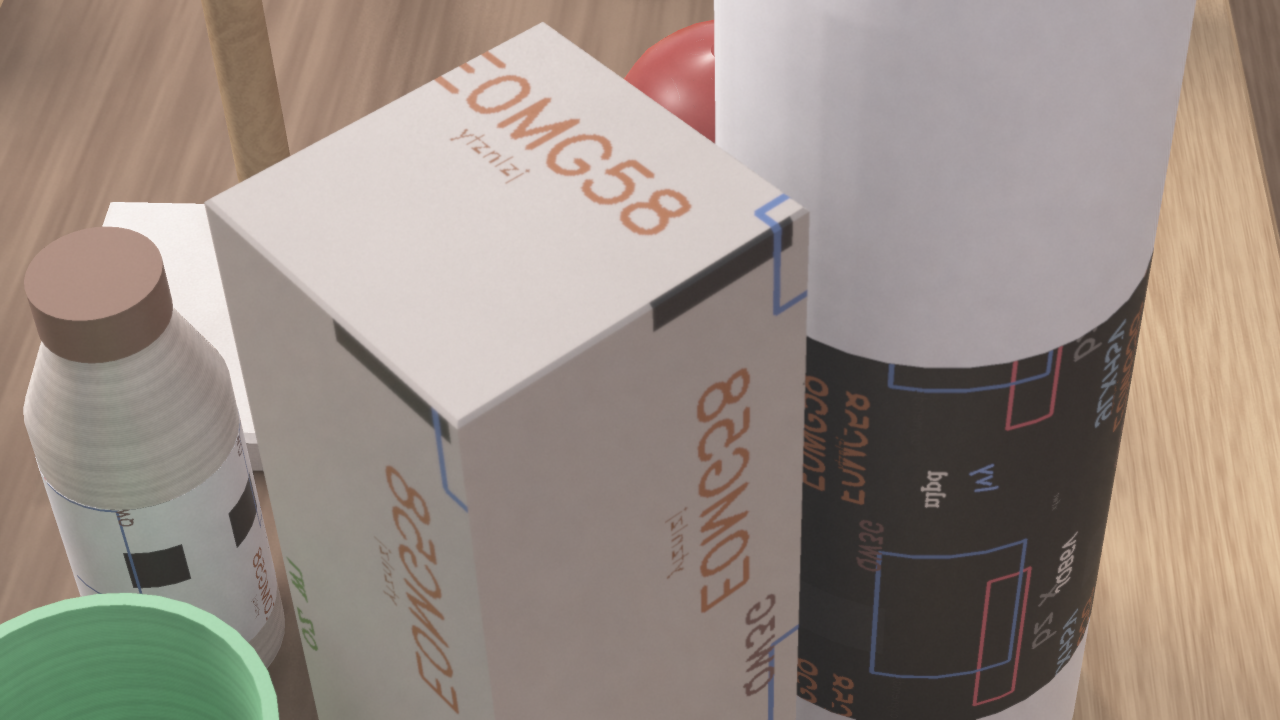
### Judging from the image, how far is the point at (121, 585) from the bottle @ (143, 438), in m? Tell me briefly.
Best guess: 0.049 meters.

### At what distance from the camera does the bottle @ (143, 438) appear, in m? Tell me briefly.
Approximately 0.510 meters.

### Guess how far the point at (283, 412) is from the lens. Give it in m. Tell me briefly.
Estimated at 0.403 meters.

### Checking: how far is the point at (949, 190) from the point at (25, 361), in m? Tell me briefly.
~0.350 meters

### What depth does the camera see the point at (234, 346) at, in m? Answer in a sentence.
It's 0.643 meters away.

